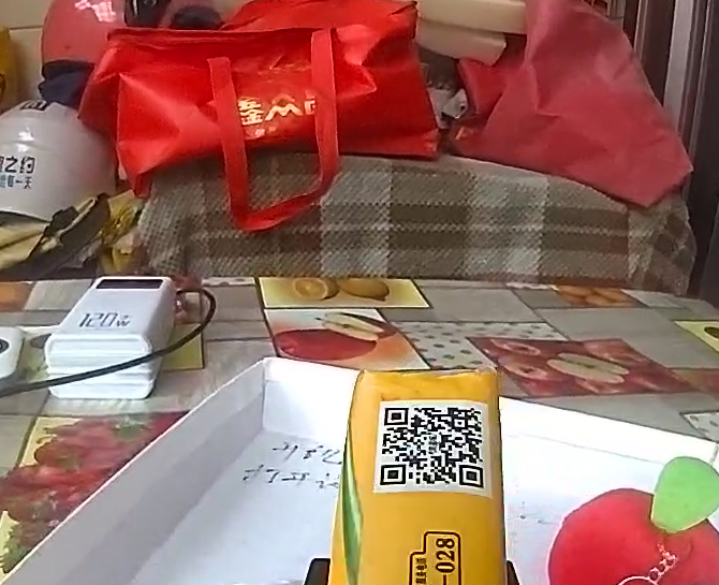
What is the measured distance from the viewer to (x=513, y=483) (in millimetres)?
317

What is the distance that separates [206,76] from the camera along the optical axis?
0.725m

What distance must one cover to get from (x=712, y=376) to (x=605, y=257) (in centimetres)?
33.5

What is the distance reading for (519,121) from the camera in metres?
0.828

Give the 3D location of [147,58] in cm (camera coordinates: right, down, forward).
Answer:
(-24.7, -28.3, 72.0)

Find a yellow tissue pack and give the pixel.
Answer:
(417, 582)

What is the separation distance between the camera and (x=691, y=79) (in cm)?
91.7

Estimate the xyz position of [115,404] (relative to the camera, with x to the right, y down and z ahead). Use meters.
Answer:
(-0.149, 0.063, 0.379)

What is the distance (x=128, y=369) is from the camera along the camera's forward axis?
383mm

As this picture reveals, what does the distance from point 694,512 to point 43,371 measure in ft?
1.237

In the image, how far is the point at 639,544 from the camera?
20.1 centimetres

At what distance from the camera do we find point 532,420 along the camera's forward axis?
0.319 meters

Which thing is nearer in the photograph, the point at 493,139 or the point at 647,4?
the point at 493,139

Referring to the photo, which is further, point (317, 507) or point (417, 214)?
point (417, 214)

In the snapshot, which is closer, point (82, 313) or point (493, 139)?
point (82, 313)

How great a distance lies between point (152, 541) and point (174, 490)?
2.6 cm

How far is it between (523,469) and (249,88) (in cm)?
56.6

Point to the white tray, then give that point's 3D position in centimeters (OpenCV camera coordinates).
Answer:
[222,432], at (-6.6, 6.5, 30.7)

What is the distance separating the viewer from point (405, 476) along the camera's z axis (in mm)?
92
